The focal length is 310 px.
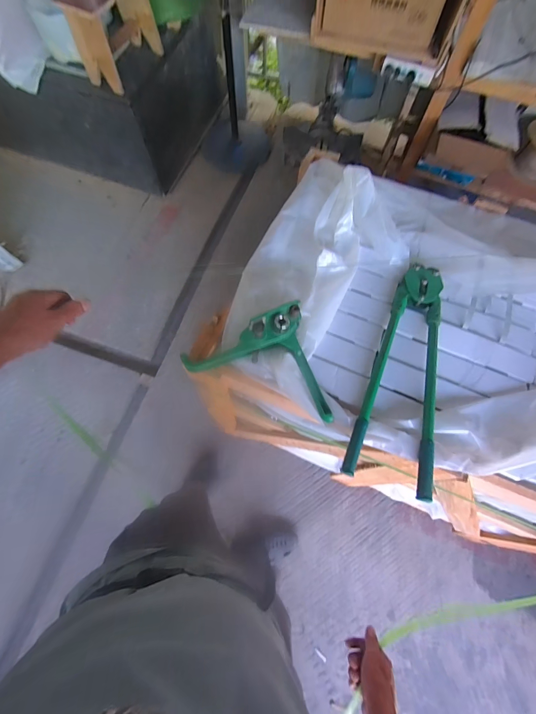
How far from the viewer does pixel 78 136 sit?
160.3 cm

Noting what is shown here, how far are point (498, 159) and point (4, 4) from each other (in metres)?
2.08

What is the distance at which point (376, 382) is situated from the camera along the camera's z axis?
2.079ft

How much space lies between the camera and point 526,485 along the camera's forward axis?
603mm

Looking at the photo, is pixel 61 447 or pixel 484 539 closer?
pixel 484 539

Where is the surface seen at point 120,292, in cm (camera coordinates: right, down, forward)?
(-73.6, -32.3, 157.1)

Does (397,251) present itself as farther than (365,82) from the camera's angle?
No

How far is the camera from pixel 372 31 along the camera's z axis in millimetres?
1267

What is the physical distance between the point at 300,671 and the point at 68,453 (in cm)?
128.6

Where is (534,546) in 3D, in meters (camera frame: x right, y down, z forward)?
(0.764, 0.543, 0.900)

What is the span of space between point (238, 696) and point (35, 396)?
165.5 centimetres

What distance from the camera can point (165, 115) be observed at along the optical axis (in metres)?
1.59

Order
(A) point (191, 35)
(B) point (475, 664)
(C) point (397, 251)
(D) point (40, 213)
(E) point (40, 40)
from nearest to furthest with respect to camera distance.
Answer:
(C) point (397, 251) → (B) point (475, 664) → (E) point (40, 40) → (A) point (191, 35) → (D) point (40, 213)

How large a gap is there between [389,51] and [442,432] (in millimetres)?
1600

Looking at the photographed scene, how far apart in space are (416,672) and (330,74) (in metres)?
2.67

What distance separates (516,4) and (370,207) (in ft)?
4.21

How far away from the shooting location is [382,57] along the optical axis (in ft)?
4.39

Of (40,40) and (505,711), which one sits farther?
(40,40)

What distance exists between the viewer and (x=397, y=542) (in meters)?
1.28

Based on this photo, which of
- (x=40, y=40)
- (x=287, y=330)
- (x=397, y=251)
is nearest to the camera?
(x=287, y=330)

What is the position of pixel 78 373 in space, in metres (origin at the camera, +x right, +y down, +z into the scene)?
(-0.916, 0.082, 1.519)

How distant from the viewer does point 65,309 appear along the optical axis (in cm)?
42.5

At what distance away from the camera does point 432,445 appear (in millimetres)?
577
